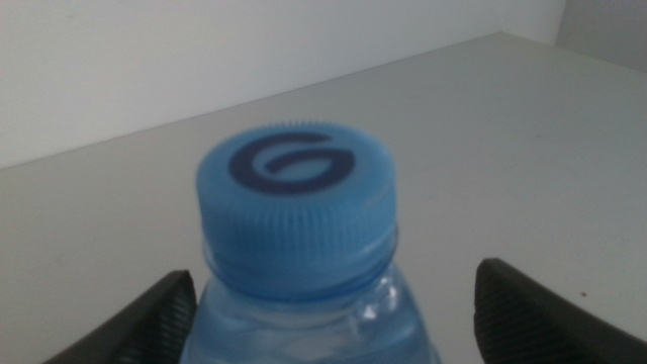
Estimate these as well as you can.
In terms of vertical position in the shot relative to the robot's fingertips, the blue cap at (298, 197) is further up.
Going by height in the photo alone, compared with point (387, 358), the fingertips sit higher.
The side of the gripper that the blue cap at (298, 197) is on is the left.
